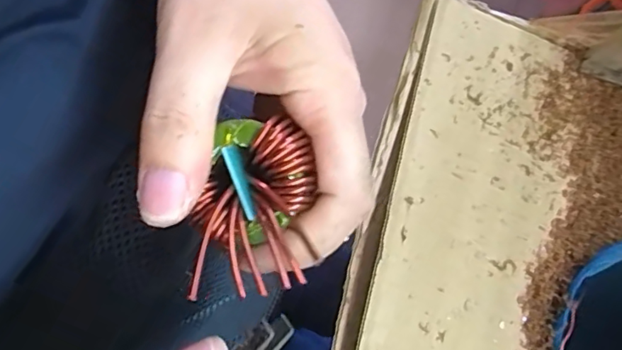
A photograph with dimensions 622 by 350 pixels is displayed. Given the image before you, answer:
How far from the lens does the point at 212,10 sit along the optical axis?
0.564ft

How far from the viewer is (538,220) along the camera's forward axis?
0.945 feet

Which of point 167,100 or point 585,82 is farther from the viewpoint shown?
point 585,82

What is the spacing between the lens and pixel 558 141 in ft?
0.972

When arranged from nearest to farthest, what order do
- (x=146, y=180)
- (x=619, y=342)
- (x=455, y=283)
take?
(x=146, y=180) < (x=455, y=283) < (x=619, y=342)

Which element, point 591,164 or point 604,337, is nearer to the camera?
point 591,164

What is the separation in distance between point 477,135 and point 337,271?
148 mm

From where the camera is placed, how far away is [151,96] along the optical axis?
0.163 metres

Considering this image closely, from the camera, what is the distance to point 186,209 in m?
0.162

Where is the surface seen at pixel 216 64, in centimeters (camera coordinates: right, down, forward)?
(-3.1, -3.6, 17.0)

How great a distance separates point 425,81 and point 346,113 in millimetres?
115

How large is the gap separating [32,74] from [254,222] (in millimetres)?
131

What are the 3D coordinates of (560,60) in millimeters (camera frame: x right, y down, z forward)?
(143, -66, 301)

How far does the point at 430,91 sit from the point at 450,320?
119 millimetres

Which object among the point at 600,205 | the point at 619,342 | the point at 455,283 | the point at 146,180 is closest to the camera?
the point at 146,180

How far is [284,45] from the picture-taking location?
0.175 metres

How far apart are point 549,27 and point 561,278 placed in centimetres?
13.8

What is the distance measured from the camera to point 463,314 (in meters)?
0.269

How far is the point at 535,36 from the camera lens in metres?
0.296

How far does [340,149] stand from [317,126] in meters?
0.012

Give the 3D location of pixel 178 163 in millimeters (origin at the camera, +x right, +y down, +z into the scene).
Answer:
(-41, -4, 162)

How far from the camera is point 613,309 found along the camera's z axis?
19.88 inches

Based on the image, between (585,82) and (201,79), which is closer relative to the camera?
(201,79)
